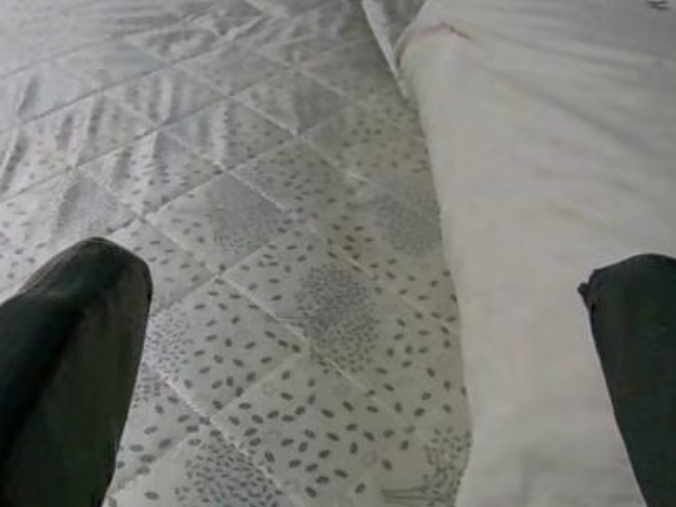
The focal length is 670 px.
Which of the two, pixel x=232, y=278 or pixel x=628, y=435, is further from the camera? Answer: pixel x=232, y=278
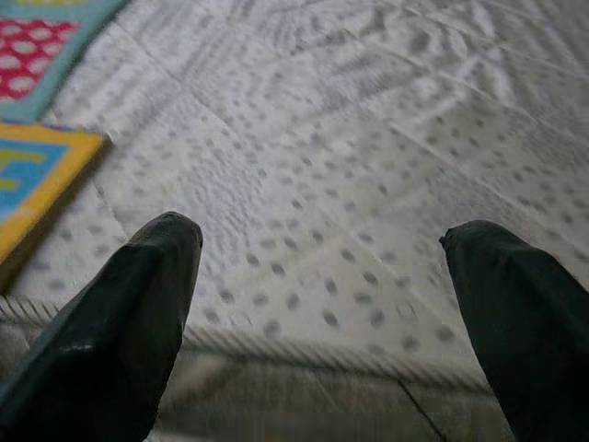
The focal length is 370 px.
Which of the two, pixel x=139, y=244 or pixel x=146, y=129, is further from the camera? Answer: pixel x=146, y=129
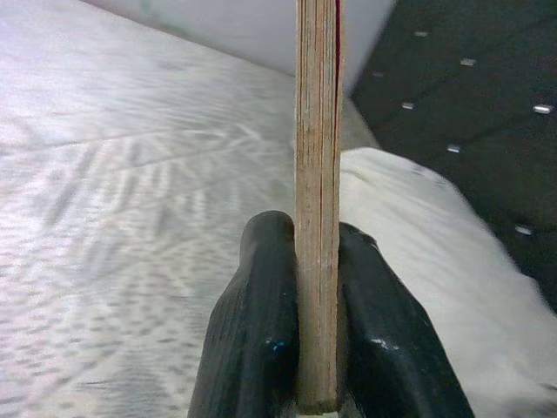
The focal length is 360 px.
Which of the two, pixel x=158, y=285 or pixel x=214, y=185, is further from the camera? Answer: pixel x=214, y=185
